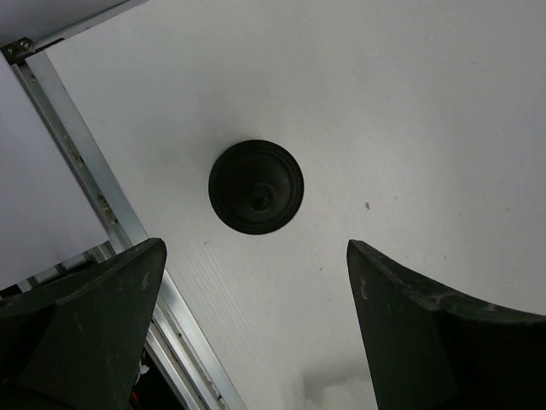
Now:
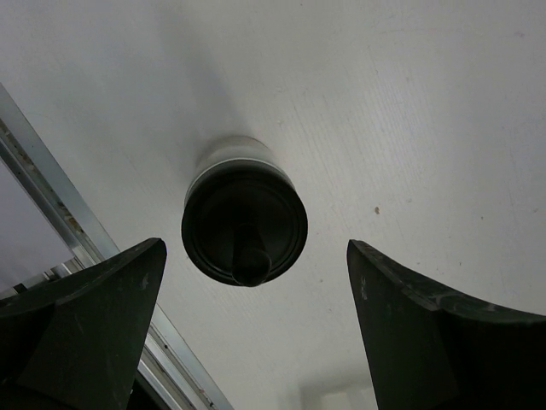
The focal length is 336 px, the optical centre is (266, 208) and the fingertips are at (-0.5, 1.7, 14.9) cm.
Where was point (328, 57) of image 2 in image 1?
[322, 79]
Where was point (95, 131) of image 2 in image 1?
[136, 133]
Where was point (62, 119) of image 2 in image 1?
[111, 124]
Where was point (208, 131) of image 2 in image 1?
[226, 134]
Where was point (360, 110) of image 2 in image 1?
[349, 120]
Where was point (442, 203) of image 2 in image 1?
[423, 200]
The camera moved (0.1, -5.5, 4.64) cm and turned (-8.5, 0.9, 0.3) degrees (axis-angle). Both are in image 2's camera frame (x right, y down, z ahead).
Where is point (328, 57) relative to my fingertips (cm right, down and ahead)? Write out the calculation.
In image 1: (322, 79)
Lens distortion: small
Corrected for the turn = (322, 79) rotated by (8.5, -0.9, -0.3) degrees = (320, 18)
Shift in y = 18 - 57 = -39 px
Pixels from centre = 18 - 208 = -190 px
Depth = (focal length * move down - pixels from centre * move ahead) / shift = (336 * (-5.5) - (-190) * 4.64) / (-39) = (-1848 - (-881.6)) / (-39) = -966.4 / (-39) = 24.8 cm
Right of the camera = (x - centre x) * depth / focal length = (328 - 266) * 24.8 / 336 = 4.6 cm
Down from the camera = (y - centre y) * depth / focal length = (57 - 208) * 24.8 / 336 = -11.1 cm
From the fingertips = (right, down, depth) - fingertips = (4.6, -11.1, 24.8) - (-0.5, 1.7, 14.9) = (5.1, -12.8, 9.9) cm
Between the fingers? no
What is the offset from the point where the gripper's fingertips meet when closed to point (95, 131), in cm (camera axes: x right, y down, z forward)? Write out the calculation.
In image 1: (136, 133)
Lens distortion: small
Corrected for the turn = (136, 133) rotated by (8.5, -0.9, -0.3) degrees = (123, 79)
Shift in y = 79 - 131 = -52 px
Pixels from centre = 79 - 208 = -129 px
Depth = (focal length * move down - pixels from centre * move ahead) / shift = (336 * (-5.5) - (-129) * 4.64) / (-52) = (-1848 - (-598.56)) / (-52) = -1249.44 / (-52) = 24.0 cm
Right of the camera = (x - centre x) * depth / focal length = (95 - 266) * 24.0 / 336 = -12.2 cm
Down from the camera = (y - centre y) * depth / focal length = (131 - 208) * 24.0 / 336 = -5.5 cm
From the fingertips = (right, down, depth) - fingertips = (-12.2, -5.5, 24.0) - (-0.5, 1.7, 14.9) = (-11.7, -7.2, 9.1) cm
Between the fingers? no
